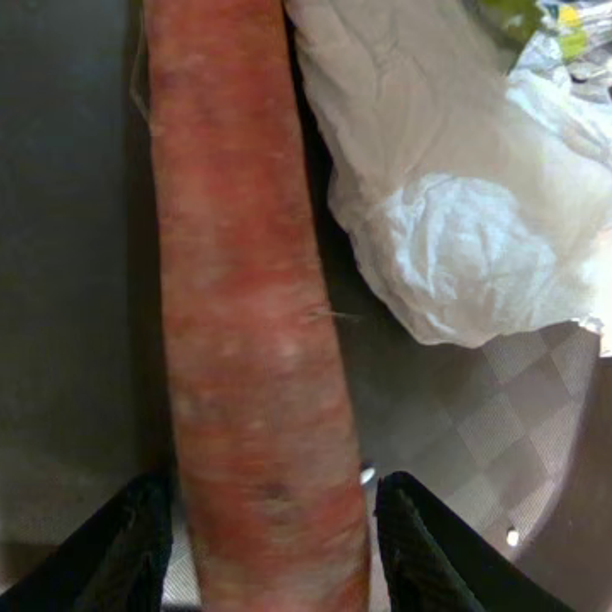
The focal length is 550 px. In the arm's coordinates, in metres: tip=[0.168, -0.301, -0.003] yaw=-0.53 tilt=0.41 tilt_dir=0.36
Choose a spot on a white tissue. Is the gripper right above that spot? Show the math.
White tissue: pixel (526, 198)
Spot straight below the gripper: (262, 502)
Error right in the picture ≈ 0.026 m
Error up in the picture ≈ 0.051 m
Picture right, in the arm's axes = (cos(yaw), sin(yaw)) = (cos(-0.53), sin(-0.53)) = (0.863, -0.506)
Picture up, in the arm's axes = (-sin(yaw), cos(yaw)) = (0.506, 0.863)
Move = error right * picture right + error up * picture up = 0.026 * (0.863, -0.506) + 0.051 * (0.506, 0.863) = (0.048, 0.031) m
Goal = tip + move = (0.168, -0.301) + (0.048, 0.031) = (0.216, -0.270) m
Distance to move = sqrt(0.048^2 + 0.031^2) = 0.057 m
Lined up (within 0.02 m)? 0.057 >= 0.02, so no
